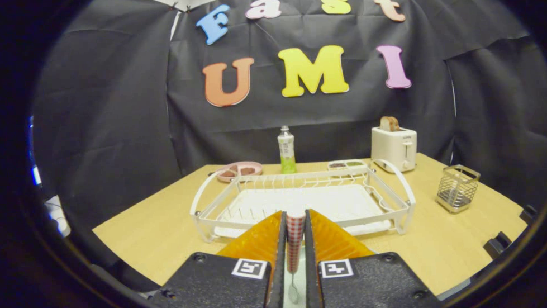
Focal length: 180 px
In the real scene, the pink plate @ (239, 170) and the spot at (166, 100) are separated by 28.7 inches, point to point.
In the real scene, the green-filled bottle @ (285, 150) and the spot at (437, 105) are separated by 37.4 inches, point to point.
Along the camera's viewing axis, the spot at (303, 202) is 19.2 inches out.
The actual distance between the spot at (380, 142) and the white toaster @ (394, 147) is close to 4.3 inches.
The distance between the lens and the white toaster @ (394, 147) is 21.0 inches.
